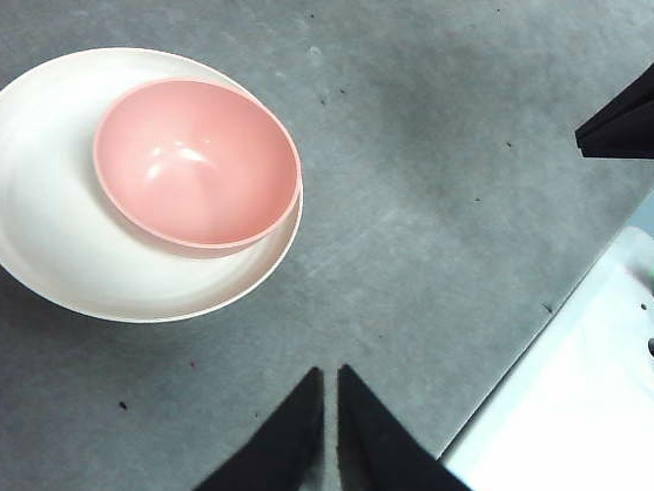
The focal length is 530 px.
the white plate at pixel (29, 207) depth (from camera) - 12 inches
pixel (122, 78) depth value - 13 inches
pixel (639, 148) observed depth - 10 inches
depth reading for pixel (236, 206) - 14 inches
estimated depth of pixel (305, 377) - 5 inches
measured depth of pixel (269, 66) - 17 inches
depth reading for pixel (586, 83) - 23 inches
